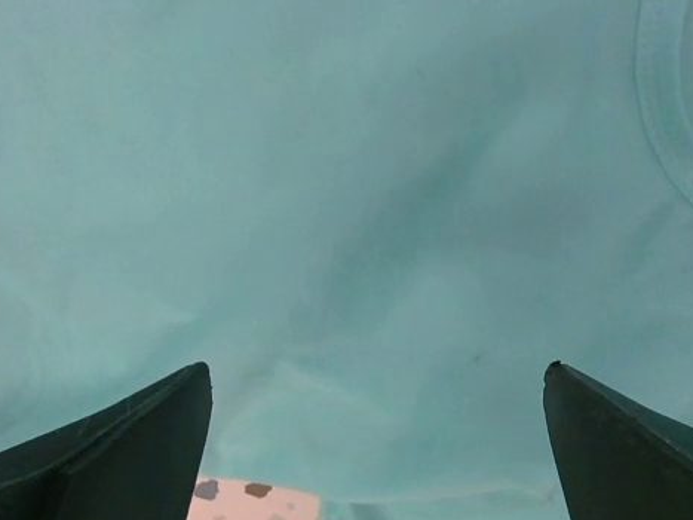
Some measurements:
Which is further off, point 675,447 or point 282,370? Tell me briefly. Farther: point 282,370
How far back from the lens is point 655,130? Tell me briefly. Looks like 20.6 cm.
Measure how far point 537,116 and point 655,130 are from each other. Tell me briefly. Just about 4.2 cm.
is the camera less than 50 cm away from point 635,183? Yes.
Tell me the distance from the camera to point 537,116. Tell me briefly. 21.4 cm from the camera.
